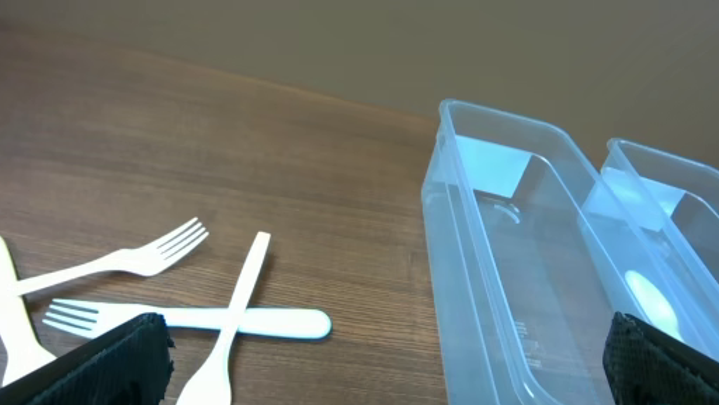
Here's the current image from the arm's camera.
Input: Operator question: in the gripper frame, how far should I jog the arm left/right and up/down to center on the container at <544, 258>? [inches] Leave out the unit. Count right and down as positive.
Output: +5.7, +7.4
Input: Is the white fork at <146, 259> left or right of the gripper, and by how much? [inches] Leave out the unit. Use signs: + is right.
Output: -6.4
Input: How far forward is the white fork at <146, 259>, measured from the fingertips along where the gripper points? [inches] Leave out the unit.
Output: 6.9
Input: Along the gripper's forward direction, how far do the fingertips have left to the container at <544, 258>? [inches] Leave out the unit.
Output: 11.1
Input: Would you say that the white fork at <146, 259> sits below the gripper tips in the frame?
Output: no
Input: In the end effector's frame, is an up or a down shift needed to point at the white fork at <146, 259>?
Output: down
